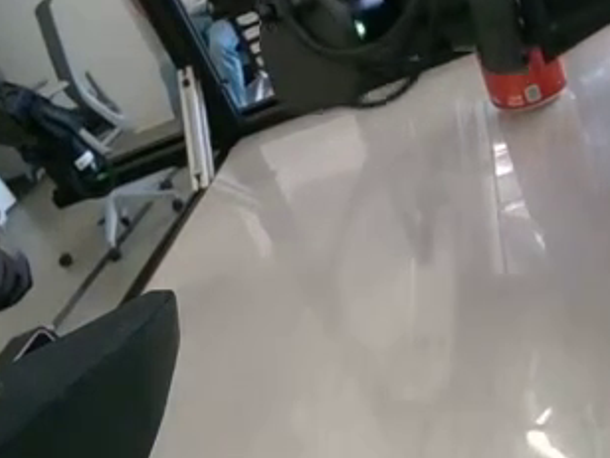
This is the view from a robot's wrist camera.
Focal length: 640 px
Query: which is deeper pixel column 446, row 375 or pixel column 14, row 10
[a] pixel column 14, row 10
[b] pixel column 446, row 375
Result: [a] pixel column 14, row 10
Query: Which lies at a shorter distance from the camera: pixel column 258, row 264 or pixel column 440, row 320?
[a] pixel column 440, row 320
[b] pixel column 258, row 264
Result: [a] pixel column 440, row 320
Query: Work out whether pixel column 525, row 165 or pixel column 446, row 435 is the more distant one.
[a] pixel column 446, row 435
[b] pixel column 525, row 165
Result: [b] pixel column 525, row 165
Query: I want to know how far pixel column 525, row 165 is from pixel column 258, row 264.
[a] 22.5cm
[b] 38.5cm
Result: [a] 22.5cm
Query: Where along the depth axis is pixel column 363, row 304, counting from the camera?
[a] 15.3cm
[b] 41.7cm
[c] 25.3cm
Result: [b] 41.7cm
